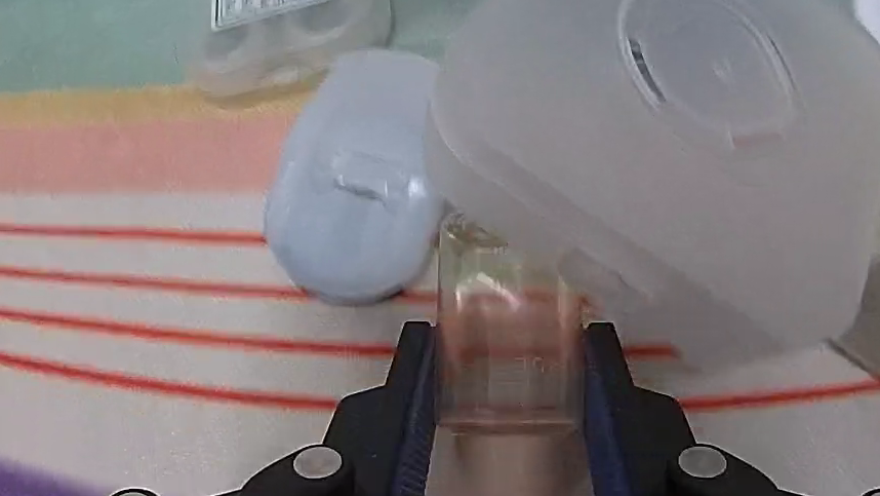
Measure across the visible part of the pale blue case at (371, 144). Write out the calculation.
Actual size ≈ 5.9 cm
Edge pixels: (326, 300), (400, 49)
Size in pixels = √((400 - 326)² + (300 - 49)²) = 262 px
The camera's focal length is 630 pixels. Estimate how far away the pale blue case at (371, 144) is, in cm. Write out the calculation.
Distance = focal length · actual size / size in pixels = 630 · 5.9 / 262 = 14.2 cm
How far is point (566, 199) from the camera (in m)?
0.090
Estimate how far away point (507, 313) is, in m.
0.117
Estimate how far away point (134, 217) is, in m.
0.139
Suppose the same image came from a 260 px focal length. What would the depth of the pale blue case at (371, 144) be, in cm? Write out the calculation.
Distance = focal length · actual size / size in pixels = 260 · 5.9 / 262 = 5.9 cm
